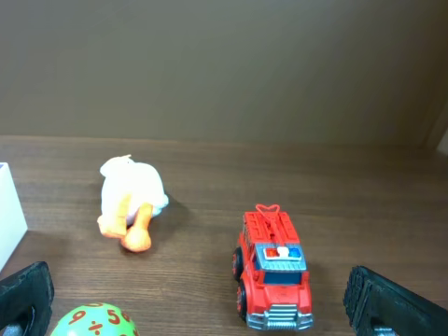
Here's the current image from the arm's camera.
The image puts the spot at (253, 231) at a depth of 11.2 inches.
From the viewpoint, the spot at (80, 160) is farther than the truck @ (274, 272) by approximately 10.4 inches.
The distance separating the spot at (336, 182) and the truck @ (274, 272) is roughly 11.9 inches.
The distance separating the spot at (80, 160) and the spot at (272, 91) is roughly 14.7 inches.
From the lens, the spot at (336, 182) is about 20.0 inches away.
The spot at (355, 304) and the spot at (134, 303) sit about 9.5 inches from each other.
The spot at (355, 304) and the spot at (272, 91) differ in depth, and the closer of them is the spot at (355, 304).
